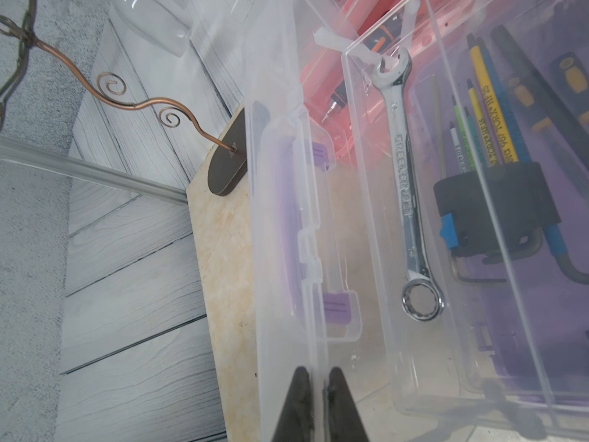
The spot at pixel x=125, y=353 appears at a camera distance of 485 mm.
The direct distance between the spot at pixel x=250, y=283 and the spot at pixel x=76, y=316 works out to 368 mm.
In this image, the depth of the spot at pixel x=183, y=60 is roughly 529 mm.
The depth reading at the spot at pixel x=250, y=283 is 423 mm.
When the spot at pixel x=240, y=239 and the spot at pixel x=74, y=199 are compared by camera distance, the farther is the spot at pixel x=74, y=199.
